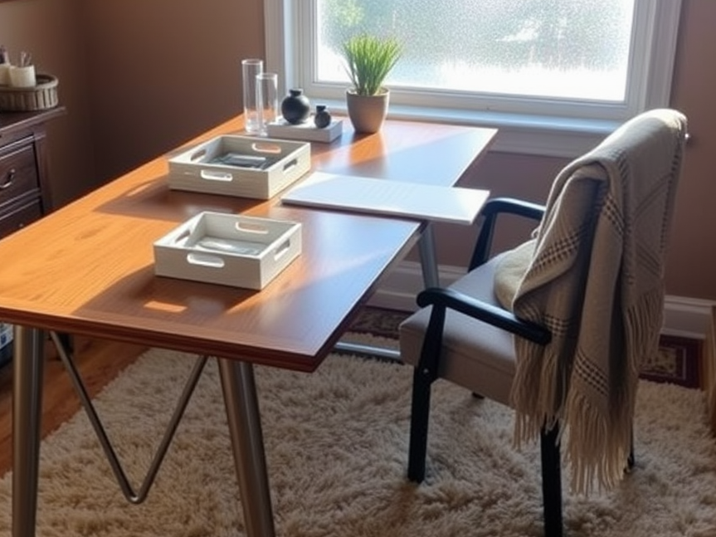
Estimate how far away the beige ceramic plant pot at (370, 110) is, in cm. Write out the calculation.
Edges: (367, 94), (367, 135)
Actual span ≈ 11.9 cm
Span in the image = 135 − 94 = 41 px
Focal length ≈ 900 px
Distance from the camera = focal length × actual span / span in the image = 900 × 11.9 / 41 = 261.2 cm
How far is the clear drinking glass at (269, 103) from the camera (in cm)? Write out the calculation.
Edges: (265, 72), (268, 134)
Actual span ≈ 17.6 cm
Span in the image = √((268 − 265)² + (134 − 72)²) = 62 px
Distance from the camera = focal length × actual span / span in the image = 900 × 17.6 / 62 = 255.5 cm
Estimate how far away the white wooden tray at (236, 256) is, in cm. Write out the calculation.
Edges: (158, 240), (295, 260)
Actual span ≈ 25.3 cm
Span in the image = √((295 − 158)² + (260 − 240)²) = 138 px
Distance from the camera = focal length × actual span / span in the image = 900 × 25.3 / 138 = 165.0 cm
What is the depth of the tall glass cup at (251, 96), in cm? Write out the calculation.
Edges: (252, 58), (252, 134)
Actual span ≈ 21.3 cm
Span in the image = 134 − 58 = 76 px
Distance from the camera = focal length × actual span / span in the image = 900 × 21.3 / 76 = 252.2 cm
